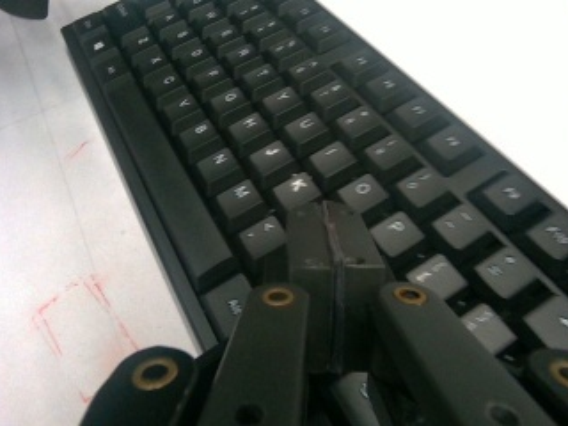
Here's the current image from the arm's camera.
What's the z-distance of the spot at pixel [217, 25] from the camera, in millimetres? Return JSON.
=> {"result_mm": 198}
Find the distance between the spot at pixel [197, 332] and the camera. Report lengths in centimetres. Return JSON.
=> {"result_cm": 12.6}
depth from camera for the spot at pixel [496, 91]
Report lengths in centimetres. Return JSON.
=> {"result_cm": 18.6}
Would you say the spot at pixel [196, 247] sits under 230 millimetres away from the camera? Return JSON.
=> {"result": true}
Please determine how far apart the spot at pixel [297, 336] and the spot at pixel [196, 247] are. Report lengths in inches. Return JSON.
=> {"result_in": 3.3}
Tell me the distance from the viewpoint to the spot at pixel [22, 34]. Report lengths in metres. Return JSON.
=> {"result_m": 0.244}
